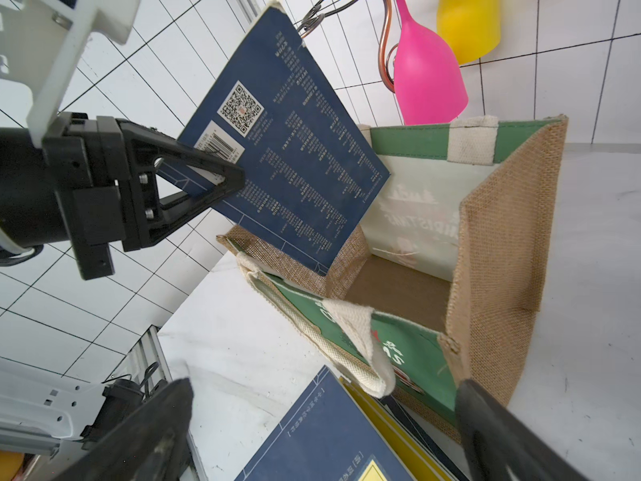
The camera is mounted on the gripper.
Estimate the left/right move needed to align the gripper with the canvas bag seen at 502,233.
Right 0.135 m.
How far is the fingertip position from the navy book seen at 294,158?
About 0.175 m.
After a 0.3 m push forward along its pointing axis, is the end effector still shy of the canvas bag seen at 502,233? True or false?
False.
